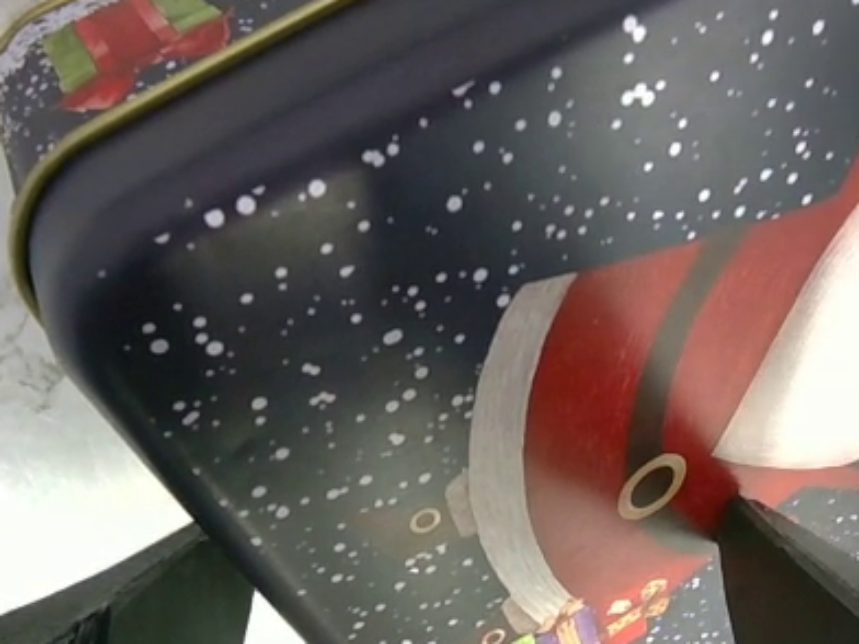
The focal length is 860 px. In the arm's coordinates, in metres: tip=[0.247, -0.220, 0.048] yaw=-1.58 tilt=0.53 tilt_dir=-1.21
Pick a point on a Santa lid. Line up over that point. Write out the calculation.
Santa lid: pixel (656, 296)
Where the gripper would land: (482, 515)
Offset right in the image ≈ 0.012 m
Offset up in the image ≈ 0.054 m
Image right, in the arm's axes = (cos(yaw), sin(yaw)) = (cos(-1.58), sin(-1.58)) = (-0.009, -1.000)
Image up, in the arm's axes = (-sin(yaw), cos(yaw)) = (1.000, -0.009)
Move = offset right * image right + offset up * image up = 0.012 * (-0.009, -1.000) + 0.054 * (1.000, -0.009) = (0.054, -0.012) m
Goal = tip + move = (0.247, -0.220) + (0.054, -0.012) = (0.301, -0.232) m
Length of the move = sqrt(0.054^2 + (-0.012)^2) = 0.055 m
Lined up to begin with (within 0.02 m)? 0.055 >= 0.02, so no
